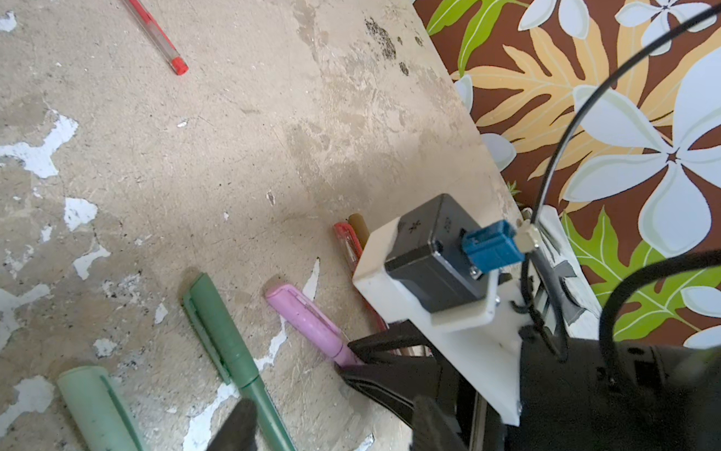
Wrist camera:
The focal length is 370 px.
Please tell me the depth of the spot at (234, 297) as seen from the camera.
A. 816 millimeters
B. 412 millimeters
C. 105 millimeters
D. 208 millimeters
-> D
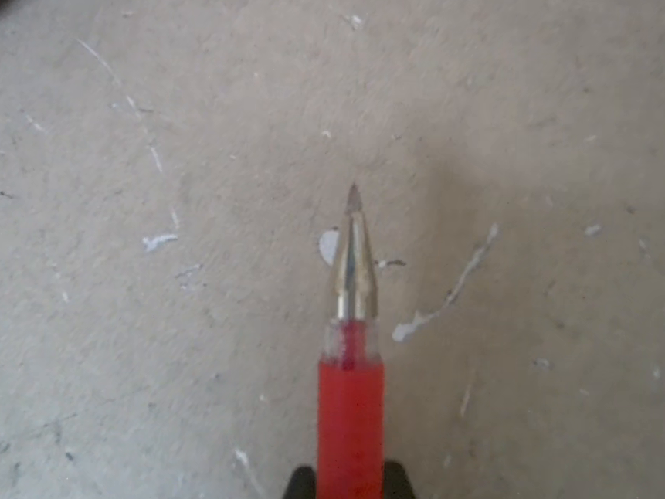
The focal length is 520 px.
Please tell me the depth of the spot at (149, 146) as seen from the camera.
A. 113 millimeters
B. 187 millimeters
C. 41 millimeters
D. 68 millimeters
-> A
